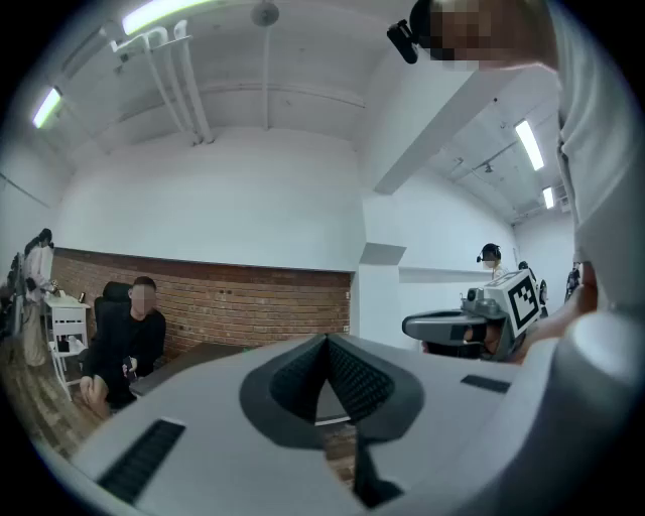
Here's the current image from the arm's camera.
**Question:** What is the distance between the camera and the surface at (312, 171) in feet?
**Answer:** Looking through the camera, the surface at (312, 171) is about 4.8 feet away.

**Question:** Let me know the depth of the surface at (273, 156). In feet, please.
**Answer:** The surface at (273, 156) lies at roughly 4.6 feet from the camera.

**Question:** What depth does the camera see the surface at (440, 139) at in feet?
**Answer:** The surface at (440, 139) is at a depth of 2.3 feet.

